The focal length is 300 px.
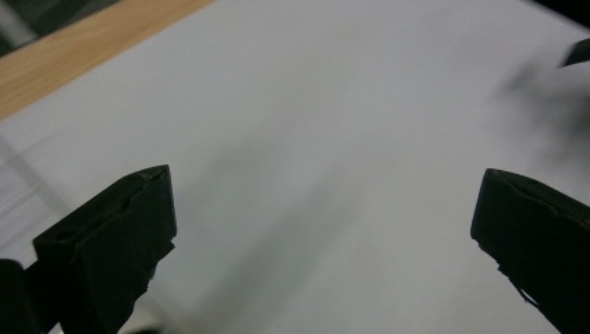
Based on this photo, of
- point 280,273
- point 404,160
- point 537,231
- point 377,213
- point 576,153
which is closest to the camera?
point 537,231

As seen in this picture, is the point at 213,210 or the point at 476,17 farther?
the point at 476,17

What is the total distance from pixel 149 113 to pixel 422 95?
271mm

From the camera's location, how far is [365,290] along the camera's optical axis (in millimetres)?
225

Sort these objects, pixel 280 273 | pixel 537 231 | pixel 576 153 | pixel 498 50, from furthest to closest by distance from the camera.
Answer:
pixel 498 50 → pixel 576 153 → pixel 280 273 → pixel 537 231

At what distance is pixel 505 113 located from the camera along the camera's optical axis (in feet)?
1.055

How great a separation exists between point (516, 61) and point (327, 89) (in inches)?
9.63

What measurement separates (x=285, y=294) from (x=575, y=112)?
14.64 inches

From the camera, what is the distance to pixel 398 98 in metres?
0.313

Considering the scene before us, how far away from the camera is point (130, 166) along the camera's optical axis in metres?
0.247

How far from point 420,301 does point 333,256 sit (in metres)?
0.073

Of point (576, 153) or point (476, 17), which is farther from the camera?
point (476, 17)

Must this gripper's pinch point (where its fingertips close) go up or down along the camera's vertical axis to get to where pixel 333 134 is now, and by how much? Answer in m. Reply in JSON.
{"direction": "up", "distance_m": 0.038}

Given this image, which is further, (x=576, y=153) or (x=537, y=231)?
(x=576, y=153)

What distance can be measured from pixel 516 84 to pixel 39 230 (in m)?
0.479

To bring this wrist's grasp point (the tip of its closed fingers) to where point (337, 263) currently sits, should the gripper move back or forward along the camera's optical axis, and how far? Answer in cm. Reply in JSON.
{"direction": "forward", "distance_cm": 11.7}

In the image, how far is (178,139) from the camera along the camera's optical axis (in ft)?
0.860

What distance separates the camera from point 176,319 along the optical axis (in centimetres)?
20.2

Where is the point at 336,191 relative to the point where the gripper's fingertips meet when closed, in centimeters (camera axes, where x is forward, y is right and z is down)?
(14.4, 2.5, 1.3)

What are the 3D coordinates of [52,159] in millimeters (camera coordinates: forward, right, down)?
(242, -197, -6)

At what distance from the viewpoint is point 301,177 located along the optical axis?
10.22 inches

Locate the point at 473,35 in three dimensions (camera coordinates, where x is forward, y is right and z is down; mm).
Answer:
(373, 222, -164)

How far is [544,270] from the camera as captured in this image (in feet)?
0.220

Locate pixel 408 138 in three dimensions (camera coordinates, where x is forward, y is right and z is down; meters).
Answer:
(0.292, 0.109, -0.028)

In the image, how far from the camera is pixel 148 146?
256 mm

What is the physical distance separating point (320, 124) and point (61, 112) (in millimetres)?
230

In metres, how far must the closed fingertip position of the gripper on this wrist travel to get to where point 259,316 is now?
0.139
